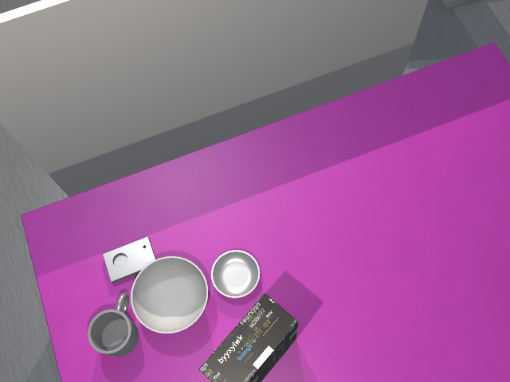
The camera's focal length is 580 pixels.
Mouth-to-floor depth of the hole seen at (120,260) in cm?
0.6
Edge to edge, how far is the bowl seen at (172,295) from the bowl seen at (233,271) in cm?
1.8
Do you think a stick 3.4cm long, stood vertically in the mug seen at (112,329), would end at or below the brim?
yes
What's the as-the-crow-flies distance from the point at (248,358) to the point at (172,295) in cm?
26.5
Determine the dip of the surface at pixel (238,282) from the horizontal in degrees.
0
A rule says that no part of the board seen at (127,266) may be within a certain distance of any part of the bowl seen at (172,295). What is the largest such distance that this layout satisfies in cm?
1.7
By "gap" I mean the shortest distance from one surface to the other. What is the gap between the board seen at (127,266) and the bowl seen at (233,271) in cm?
10.0
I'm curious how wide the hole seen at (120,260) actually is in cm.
2.8
